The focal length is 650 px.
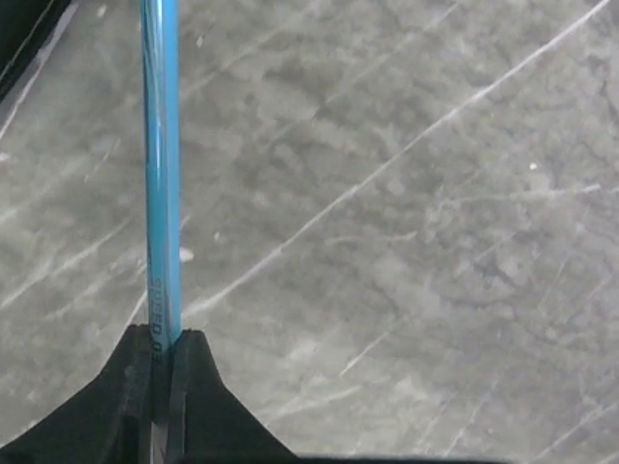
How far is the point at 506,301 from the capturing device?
35.0 cm

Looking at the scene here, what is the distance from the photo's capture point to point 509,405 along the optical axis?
1.248ft

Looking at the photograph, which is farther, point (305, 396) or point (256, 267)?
point (305, 396)

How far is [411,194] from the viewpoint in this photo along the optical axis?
0.30 m

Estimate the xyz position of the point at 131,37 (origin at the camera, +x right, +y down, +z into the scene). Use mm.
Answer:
(-62, -68, 220)

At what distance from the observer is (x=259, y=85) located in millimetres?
248

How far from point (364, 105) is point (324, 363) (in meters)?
0.12

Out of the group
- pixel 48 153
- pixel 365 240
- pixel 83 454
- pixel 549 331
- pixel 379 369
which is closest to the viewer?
pixel 83 454

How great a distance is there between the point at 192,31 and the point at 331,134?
0.07m

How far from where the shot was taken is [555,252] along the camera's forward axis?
353 millimetres

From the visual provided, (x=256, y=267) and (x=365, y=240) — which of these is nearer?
(x=256, y=267)

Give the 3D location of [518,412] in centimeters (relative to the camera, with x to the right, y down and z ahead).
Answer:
(11.6, 10.3, 38.5)

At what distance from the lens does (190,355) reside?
117 mm

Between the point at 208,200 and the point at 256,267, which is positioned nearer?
the point at 208,200

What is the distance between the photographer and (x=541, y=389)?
38.7cm

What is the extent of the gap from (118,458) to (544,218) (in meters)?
0.30

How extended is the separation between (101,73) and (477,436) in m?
0.28

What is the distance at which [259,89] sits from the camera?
248mm

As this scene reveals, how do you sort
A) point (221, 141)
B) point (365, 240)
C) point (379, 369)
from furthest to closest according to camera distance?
point (379, 369), point (365, 240), point (221, 141)

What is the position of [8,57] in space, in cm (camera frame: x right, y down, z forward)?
(-9.8, -5.8, 19.9)

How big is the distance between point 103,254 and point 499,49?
0.614ft

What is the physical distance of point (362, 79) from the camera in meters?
0.27

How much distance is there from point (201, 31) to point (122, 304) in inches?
4.30
